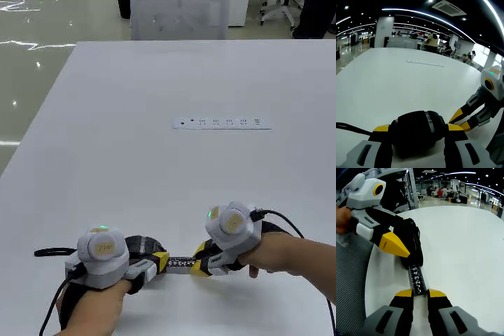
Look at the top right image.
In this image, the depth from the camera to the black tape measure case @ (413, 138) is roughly 7 cm.
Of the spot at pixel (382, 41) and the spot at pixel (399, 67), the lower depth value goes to the spot at pixel (399, 67).
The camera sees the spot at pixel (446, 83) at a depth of 34 cm.
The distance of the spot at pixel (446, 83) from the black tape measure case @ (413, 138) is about 31 cm.
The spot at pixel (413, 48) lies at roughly 112 cm from the camera.
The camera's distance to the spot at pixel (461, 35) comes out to 464 cm.
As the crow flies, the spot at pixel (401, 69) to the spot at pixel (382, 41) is 508 cm.
